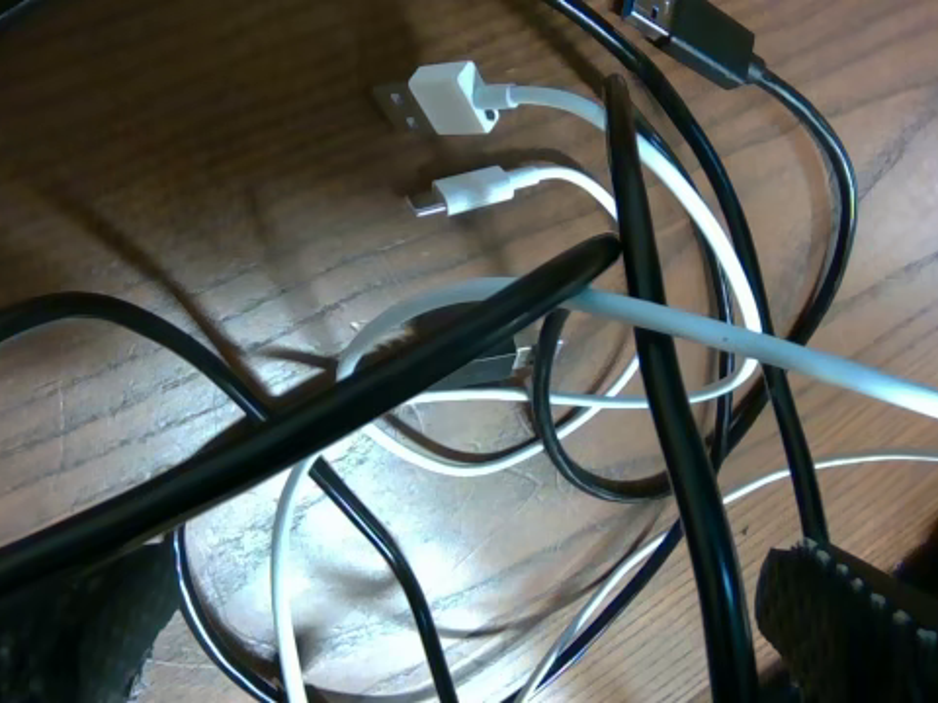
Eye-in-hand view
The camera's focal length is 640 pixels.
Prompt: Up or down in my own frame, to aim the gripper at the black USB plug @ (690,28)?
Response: Up.

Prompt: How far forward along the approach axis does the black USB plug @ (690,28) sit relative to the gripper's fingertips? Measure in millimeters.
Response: About 98 millimeters.

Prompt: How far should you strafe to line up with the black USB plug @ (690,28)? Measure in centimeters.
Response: Right 5.3 centimeters.

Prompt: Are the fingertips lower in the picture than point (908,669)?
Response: No.

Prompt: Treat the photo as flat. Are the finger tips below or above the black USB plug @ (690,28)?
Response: Below.

